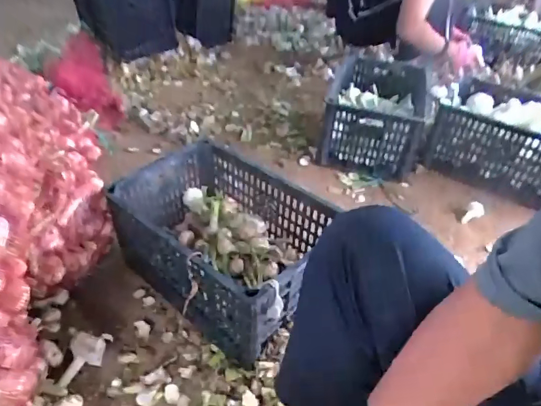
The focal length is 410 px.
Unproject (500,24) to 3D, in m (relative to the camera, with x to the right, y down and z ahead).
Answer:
(1.223, -0.948, 2.262)

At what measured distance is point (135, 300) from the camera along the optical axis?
920 mm

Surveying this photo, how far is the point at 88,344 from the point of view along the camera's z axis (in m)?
0.774

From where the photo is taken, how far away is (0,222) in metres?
0.604

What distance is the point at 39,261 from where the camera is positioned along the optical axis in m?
0.779

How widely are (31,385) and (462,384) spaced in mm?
582

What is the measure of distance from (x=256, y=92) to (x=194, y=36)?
0.542 meters

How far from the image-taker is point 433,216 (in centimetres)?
123.9

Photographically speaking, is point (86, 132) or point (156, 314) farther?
point (86, 132)

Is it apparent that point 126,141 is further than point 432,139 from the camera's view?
Yes

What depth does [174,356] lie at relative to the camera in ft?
2.737

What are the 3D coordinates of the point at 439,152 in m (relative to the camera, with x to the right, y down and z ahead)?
(0.544, -0.164, 1.365)

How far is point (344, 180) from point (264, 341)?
26.20 inches

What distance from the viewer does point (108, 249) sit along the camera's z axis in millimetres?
1003

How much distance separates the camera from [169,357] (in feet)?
2.753

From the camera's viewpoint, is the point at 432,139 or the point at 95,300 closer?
the point at 95,300

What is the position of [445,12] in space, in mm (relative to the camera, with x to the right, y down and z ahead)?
(788, -862, 1910)

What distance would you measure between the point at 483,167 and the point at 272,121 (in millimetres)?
745

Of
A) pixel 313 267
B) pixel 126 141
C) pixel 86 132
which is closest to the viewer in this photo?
pixel 313 267

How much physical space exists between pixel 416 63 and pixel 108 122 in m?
1.281

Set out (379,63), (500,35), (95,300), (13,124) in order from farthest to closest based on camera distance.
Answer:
(500,35), (379,63), (95,300), (13,124)

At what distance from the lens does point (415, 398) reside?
40.1 cm

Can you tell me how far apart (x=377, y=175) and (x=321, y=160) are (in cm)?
18.8
